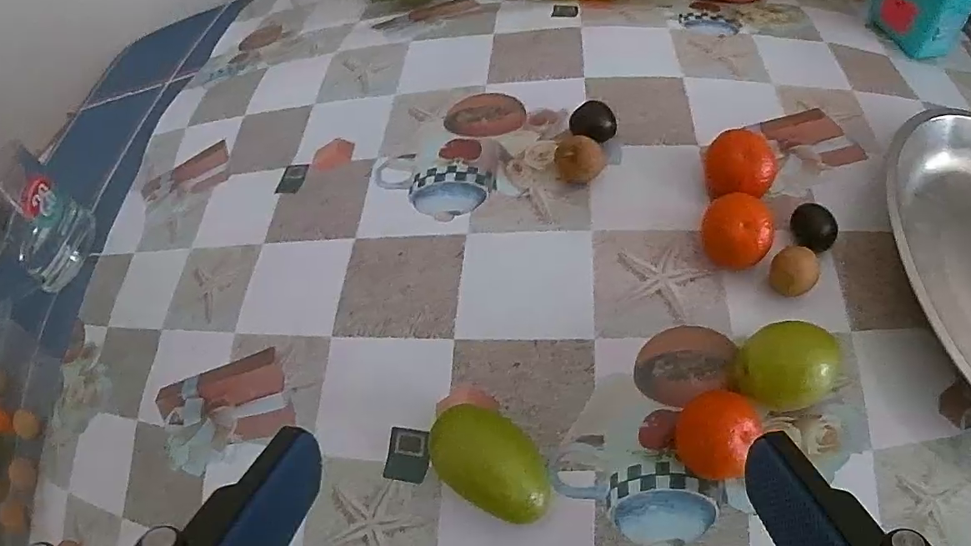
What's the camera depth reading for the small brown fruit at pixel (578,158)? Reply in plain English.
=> That's 26.7 centimeters.
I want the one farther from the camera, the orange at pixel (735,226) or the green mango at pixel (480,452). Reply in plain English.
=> Farther: the orange
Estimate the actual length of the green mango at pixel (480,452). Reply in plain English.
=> Approximately 5.5 centimeters.
